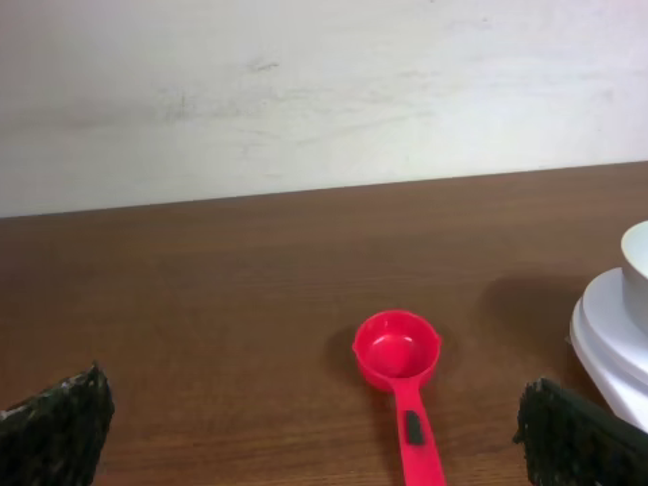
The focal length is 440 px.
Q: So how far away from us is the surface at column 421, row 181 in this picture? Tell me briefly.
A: Measured from the camera, the surface at column 421, row 181 is 619 mm away.
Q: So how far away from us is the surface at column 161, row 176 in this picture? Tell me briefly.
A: Measured from the camera, the surface at column 161, row 176 is 608 mm away.
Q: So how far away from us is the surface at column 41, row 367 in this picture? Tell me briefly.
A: Measured from the camera, the surface at column 41, row 367 is 354 mm away.
